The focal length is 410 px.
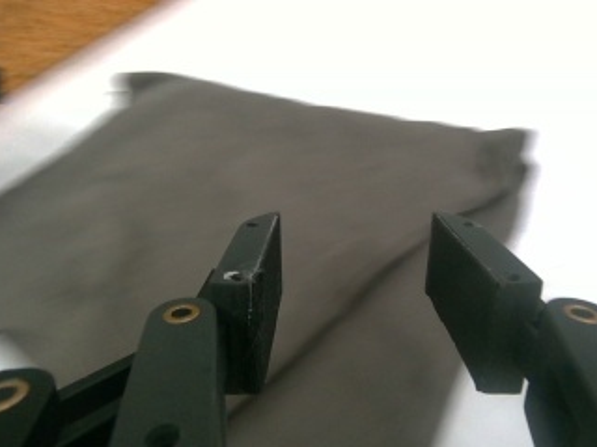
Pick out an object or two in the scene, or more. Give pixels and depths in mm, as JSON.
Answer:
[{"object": "garment", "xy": [204, 168], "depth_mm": 261}]

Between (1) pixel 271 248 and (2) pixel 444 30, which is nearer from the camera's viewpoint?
(1) pixel 271 248

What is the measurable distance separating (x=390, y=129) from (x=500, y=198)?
0.077m

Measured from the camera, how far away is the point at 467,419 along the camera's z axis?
13.5 cm

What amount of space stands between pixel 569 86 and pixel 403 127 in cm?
10.2

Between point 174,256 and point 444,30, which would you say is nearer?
point 174,256

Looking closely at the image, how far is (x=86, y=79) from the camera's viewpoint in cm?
41.4

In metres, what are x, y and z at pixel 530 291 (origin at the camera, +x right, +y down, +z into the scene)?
(0.041, 0.012, 0.069)

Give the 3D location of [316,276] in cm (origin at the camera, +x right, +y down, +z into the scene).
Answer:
(0.8, 2.4, 18.4)

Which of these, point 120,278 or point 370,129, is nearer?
point 120,278

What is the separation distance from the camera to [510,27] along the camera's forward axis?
28.9 cm

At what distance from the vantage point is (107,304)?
0.205m

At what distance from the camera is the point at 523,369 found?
0.071m

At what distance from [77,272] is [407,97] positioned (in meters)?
0.224

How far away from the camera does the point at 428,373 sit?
0.479 ft

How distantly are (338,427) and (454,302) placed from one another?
0.080m

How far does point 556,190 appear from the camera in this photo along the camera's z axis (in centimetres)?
18.5

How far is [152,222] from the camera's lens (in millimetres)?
239
